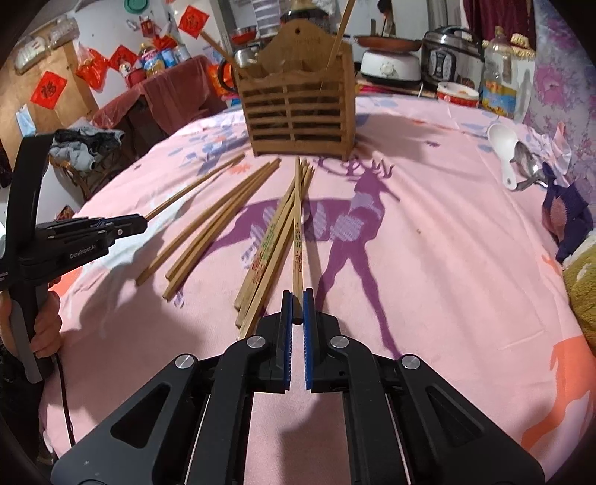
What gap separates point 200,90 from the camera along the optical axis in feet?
5.216

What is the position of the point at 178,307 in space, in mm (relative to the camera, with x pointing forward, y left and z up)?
(153, 92, -53)

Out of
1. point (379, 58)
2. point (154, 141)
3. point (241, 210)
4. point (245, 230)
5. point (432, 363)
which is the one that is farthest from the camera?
point (154, 141)

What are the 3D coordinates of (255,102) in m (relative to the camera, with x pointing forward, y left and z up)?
(0.264, 0.057, 0.181)

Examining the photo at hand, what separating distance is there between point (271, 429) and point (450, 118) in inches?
21.25

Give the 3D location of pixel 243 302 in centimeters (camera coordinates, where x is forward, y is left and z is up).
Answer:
(14.7, 3.6, -4.3)

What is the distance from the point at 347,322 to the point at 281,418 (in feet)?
0.227

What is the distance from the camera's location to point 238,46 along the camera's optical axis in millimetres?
1500

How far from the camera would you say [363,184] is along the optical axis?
0.746 ft

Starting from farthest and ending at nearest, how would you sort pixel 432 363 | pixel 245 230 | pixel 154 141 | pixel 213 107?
1. pixel 154 141
2. pixel 213 107
3. pixel 245 230
4. pixel 432 363

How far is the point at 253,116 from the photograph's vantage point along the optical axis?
11.10 inches

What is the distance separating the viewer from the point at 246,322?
0.135 metres

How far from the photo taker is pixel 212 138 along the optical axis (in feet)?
1.383

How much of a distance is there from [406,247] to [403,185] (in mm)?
85

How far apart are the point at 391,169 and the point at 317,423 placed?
24.0cm

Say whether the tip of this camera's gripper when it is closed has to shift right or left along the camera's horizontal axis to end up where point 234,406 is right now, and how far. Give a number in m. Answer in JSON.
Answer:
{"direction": "left", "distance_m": 0.018}

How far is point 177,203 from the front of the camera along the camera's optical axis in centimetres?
25.8

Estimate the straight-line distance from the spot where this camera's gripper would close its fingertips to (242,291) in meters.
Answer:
0.047

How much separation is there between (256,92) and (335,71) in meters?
0.109

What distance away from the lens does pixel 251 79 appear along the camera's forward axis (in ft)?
0.788

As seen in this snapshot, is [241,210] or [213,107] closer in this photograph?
[241,210]

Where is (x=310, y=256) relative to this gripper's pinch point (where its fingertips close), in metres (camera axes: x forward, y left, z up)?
(0.042, -0.008, 0.023)

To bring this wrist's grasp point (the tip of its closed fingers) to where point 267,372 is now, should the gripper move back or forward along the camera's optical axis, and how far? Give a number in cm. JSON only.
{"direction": "back", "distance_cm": 6.2}

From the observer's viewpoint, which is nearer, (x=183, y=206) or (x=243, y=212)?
(x=243, y=212)

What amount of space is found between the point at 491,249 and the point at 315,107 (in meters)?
0.238

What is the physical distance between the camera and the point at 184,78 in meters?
1.378
